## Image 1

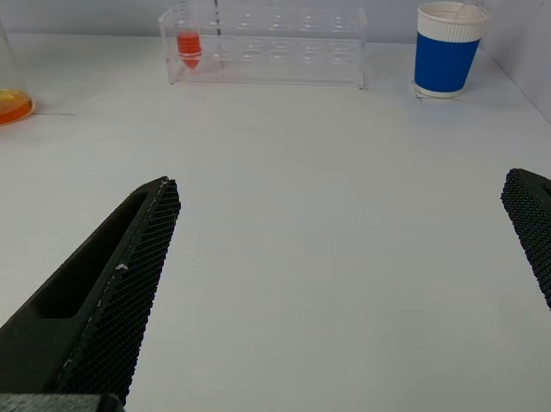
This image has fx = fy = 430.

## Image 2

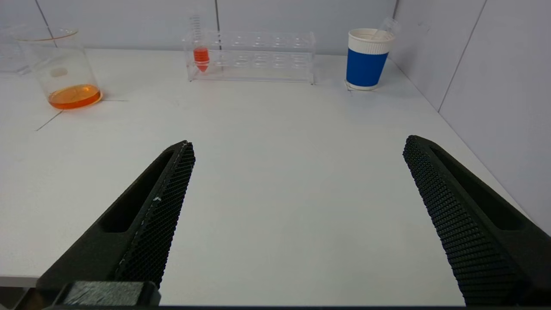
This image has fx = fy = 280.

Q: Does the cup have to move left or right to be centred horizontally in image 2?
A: right
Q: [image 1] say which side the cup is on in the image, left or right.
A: right
